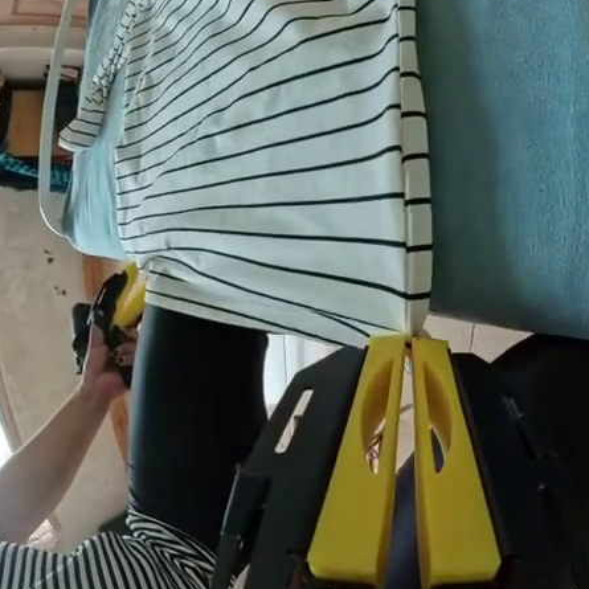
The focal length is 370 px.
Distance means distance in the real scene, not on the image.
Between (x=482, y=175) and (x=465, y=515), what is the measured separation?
0.18m

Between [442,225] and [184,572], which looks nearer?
[442,225]

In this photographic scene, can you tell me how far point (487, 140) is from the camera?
17.9 cm

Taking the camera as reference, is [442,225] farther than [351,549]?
Yes

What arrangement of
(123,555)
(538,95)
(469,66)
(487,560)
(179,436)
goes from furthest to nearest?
(179,436) > (123,555) > (469,66) > (538,95) > (487,560)

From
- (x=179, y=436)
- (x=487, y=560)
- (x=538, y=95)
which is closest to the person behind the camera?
(x=487, y=560)

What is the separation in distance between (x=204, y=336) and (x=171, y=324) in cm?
4.7

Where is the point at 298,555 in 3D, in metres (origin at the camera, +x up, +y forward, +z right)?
(-0.046, 0.057, -0.002)

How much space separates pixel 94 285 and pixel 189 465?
3.32 meters

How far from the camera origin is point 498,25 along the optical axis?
0.543 ft

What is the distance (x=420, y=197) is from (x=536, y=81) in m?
0.09

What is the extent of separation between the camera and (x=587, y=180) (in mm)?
140

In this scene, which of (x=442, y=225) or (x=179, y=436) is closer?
(x=442, y=225)

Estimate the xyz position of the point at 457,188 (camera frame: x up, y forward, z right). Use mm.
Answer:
(63, 195, 89)

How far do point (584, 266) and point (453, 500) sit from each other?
0.497 feet

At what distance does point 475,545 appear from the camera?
50 millimetres

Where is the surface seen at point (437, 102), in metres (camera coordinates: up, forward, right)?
(0.119, 0.200, 0.078)

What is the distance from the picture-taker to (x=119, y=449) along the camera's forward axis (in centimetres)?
361.3

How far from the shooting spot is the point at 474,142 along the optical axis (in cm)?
18.5

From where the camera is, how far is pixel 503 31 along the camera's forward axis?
164mm

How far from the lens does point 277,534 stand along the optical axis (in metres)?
0.06

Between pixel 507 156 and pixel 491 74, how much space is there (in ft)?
0.17

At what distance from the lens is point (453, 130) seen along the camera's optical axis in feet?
0.64
